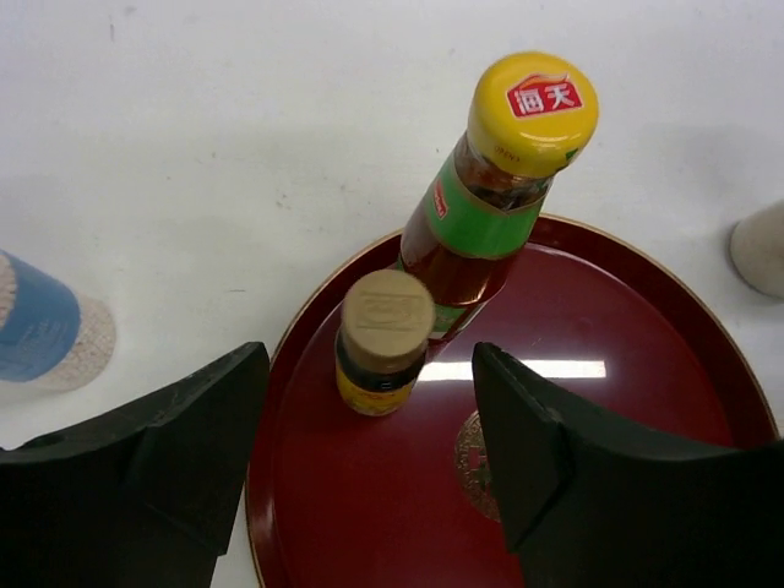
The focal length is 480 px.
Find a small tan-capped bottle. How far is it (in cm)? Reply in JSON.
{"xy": [387, 306], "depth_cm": 14.5}
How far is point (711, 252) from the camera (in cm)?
33.2
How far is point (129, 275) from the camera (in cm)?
30.2
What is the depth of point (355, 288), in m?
0.147
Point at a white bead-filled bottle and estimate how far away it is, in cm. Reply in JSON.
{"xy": [58, 336], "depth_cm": 23.4}
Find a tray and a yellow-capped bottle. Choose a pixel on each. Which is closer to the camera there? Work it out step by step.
Tray: at (380, 502), depth ≈ 27.1 cm
Yellow-capped bottle: at (534, 107), depth ≈ 12.1 cm
Depths: 12.1 < 27.1
Closer: yellow-capped bottle
